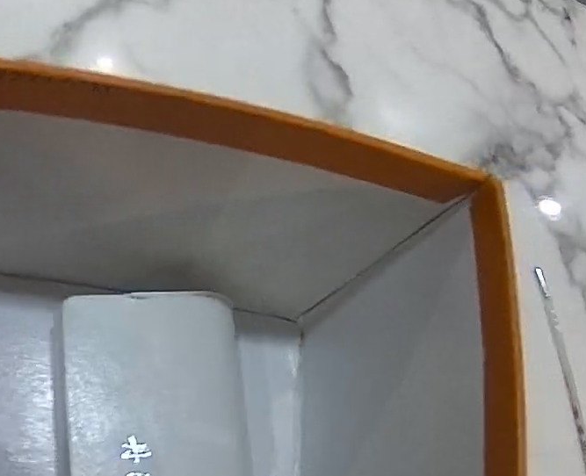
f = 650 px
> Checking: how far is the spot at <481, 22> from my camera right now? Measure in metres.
0.383
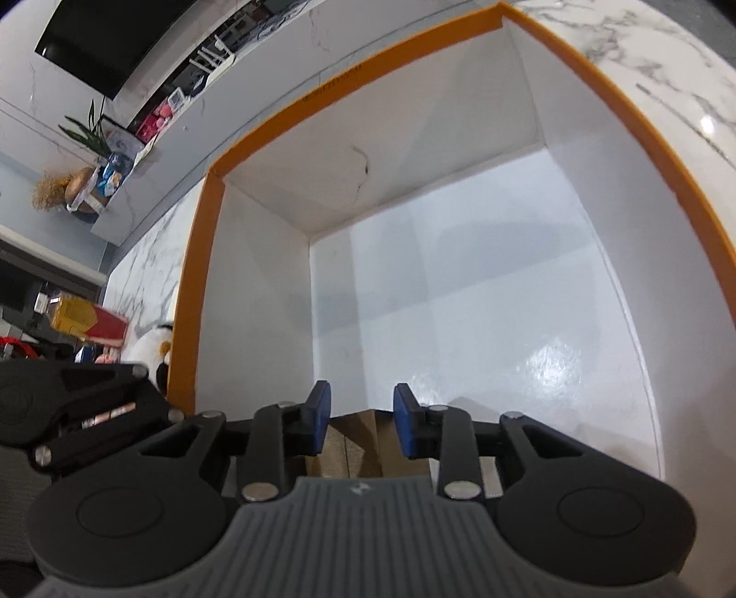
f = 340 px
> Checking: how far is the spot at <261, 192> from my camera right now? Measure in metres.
0.236
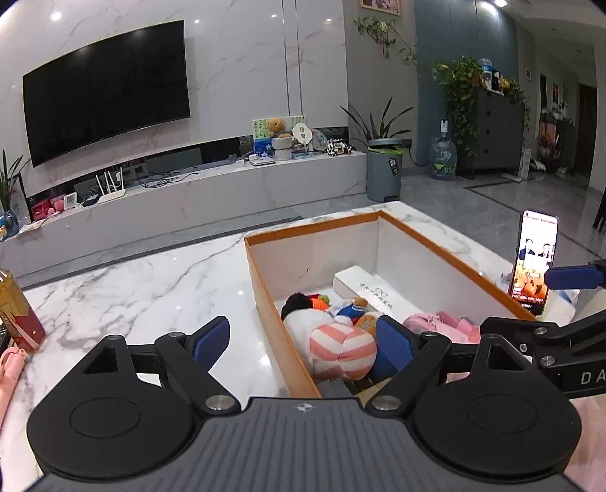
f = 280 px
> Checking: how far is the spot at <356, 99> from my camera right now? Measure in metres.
1.997
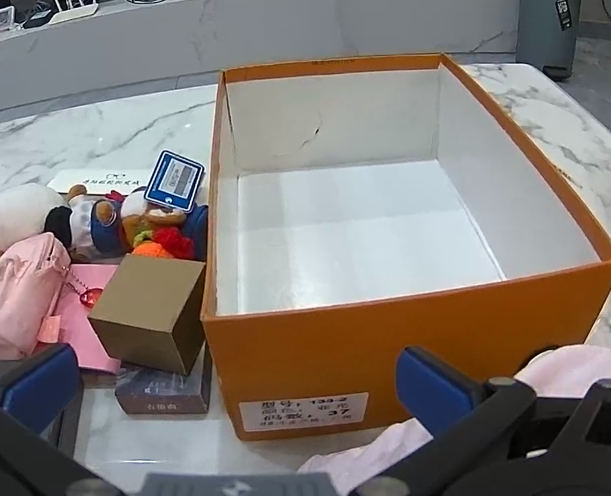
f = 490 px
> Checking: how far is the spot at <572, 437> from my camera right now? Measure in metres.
0.067
